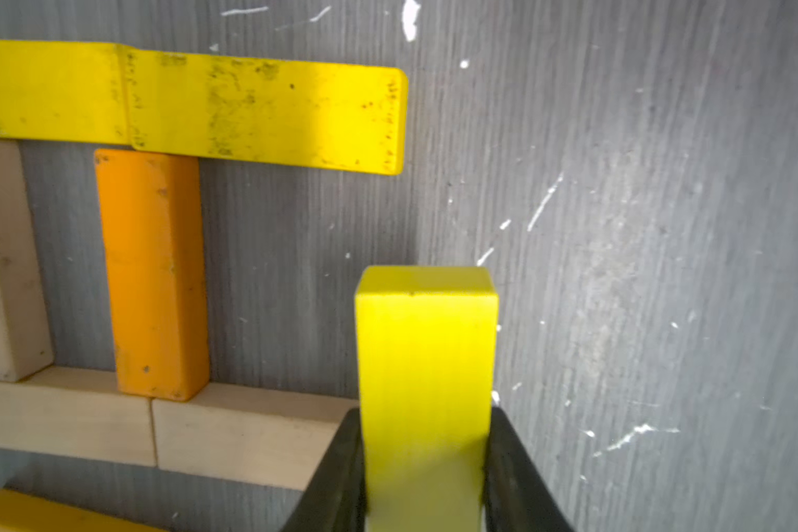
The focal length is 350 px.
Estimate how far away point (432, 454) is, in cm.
8.0
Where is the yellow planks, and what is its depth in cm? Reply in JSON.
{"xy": [154, 106], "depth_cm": 11.3}
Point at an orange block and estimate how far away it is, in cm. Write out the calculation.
Location: (154, 274)
Endpoints: (146, 152), (160, 398)
Apparent size = sqrt((160 - 146)**2 + (398 - 152)**2) = 246 px
Real size ~ 8.5 cm
Depth = focal length * real size / apparent size = 350 * 8.5 / 246 = 12.1 cm
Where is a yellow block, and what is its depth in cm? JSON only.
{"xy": [427, 355], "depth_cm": 7.4}
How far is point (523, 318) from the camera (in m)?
0.127
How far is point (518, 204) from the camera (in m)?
0.120
